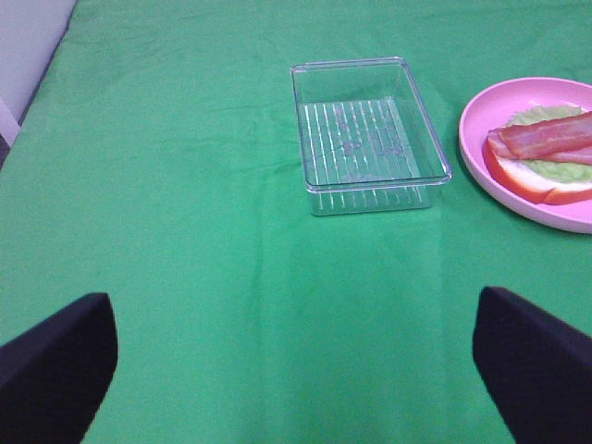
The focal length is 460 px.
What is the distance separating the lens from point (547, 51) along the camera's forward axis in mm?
612

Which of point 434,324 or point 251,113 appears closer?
point 434,324

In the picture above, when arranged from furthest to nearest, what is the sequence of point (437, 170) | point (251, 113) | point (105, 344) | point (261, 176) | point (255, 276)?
1. point (251, 113)
2. point (261, 176)
3. point (437, 170)
4. point (255, 276)
5. point (105, 344)

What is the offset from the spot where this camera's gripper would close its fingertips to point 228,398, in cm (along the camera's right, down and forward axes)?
(-4.8, 11.5, 22.1)

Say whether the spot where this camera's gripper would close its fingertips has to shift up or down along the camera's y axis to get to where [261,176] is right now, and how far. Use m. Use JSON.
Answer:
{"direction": "up", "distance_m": 0.058}

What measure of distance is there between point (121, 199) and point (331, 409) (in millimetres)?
285

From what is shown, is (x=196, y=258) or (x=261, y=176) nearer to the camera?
(x=196, y=258)

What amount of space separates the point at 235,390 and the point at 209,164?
0.785 ft

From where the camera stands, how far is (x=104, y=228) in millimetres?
441

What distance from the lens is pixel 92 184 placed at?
0.48 metres

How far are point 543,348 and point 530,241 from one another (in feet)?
1.21

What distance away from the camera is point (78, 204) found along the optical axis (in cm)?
46.0

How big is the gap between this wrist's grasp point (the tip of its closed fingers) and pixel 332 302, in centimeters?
27.4

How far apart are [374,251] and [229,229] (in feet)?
0.45

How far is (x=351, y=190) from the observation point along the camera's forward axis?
0.42m

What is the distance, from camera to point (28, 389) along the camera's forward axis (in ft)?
0.27

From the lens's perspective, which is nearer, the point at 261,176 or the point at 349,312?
the point at 349,312

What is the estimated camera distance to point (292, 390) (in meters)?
0.34

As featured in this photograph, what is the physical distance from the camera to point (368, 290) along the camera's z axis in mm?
395

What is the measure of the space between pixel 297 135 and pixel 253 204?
10.9 cm

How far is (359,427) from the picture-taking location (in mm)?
328

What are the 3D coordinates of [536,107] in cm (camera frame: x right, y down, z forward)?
(26.7, -10.4, 50.9)

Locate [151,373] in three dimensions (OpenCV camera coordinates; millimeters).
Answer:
(-110, 132, 354)

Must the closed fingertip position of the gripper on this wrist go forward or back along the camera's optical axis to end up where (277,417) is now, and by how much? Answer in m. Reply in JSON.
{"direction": "forward", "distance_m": 0.212}

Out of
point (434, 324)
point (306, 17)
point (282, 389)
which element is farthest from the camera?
point (306, 17)

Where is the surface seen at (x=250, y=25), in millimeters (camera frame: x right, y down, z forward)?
(-64, -256, 667)

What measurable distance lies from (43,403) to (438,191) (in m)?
0.43
